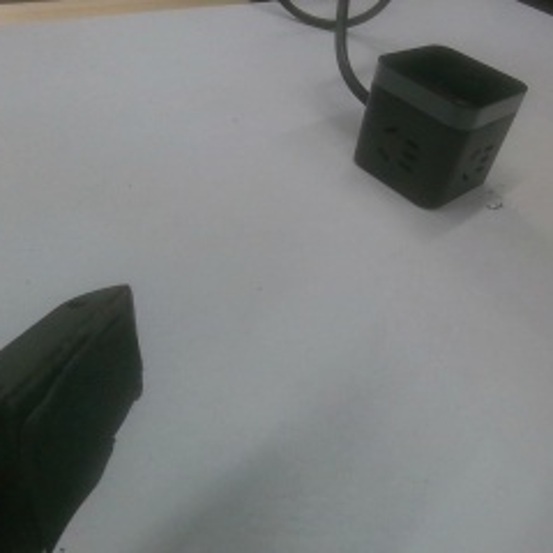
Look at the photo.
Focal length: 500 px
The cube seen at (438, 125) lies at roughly 23 cm from the camera.
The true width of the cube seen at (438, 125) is 7 cm.
